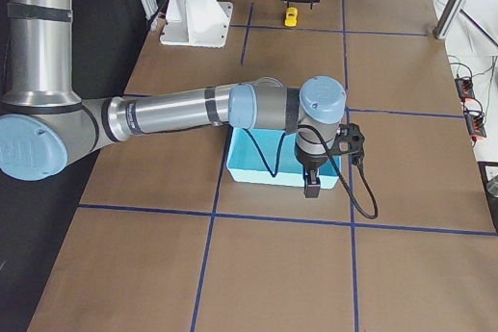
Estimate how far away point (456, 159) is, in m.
1.12
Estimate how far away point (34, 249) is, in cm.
101.1
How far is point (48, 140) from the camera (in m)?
0.56
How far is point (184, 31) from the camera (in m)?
1.43
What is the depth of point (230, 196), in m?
1.06
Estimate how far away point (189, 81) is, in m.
1.31
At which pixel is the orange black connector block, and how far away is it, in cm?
(475, 120), 128.9 cm
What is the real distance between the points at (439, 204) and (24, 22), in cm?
107.2
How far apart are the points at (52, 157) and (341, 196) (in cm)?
75.3
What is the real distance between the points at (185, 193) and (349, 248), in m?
0.50
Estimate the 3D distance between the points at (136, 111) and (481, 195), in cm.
98.2
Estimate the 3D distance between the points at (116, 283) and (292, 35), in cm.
104.6
